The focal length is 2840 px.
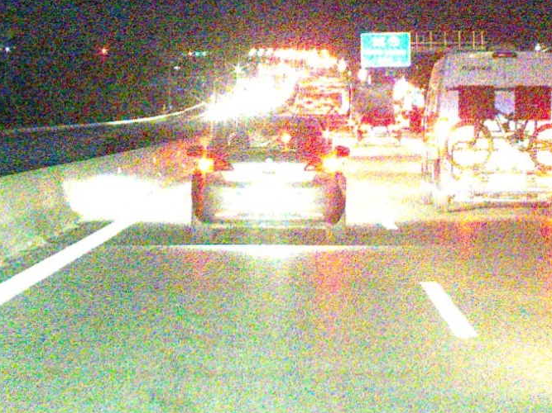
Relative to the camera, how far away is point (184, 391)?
1514 centimetres

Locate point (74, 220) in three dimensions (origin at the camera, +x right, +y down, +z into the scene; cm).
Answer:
(-246, 16, 3452)

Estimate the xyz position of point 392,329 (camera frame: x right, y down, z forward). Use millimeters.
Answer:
(793, 833, 19363)

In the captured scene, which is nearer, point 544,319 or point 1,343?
point 1,343

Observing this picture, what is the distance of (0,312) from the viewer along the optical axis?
20.8 meters

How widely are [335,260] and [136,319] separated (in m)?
8.44

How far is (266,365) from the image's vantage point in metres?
16.8

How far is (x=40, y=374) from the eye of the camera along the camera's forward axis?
16.2 metres

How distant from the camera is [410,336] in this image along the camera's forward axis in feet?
62.0

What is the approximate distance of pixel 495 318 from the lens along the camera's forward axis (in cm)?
2042

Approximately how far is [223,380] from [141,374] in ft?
2.09

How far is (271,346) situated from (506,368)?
2.12 metres

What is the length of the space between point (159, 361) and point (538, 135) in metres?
24.1

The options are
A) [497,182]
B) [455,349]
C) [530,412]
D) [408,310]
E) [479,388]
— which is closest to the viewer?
[530,412]

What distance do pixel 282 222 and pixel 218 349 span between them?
13106mm

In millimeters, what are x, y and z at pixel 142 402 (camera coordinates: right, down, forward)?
(-681, 999, 14535)

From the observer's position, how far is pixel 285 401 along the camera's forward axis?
579 inches

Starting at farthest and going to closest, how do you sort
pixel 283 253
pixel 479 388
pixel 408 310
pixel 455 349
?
pixel 283 253 > pixel 408 310 > pixel 455 349 > pixel 479 388

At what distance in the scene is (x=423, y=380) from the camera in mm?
15840

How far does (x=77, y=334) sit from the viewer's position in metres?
19.0

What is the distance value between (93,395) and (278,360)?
2.38m

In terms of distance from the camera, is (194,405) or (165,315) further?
(165,315)

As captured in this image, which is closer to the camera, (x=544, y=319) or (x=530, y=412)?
(x=530, y=412)
